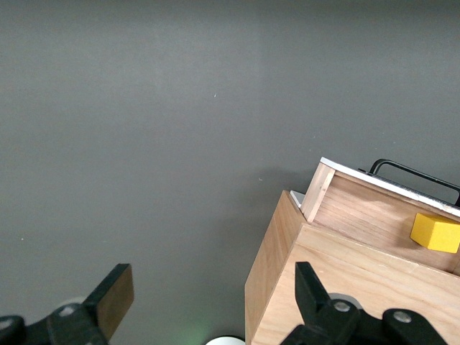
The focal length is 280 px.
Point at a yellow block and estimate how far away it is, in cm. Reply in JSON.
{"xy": [436, 233], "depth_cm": 45.1}
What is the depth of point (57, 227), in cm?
66.1
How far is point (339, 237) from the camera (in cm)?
41.8
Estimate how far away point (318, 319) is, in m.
0.099
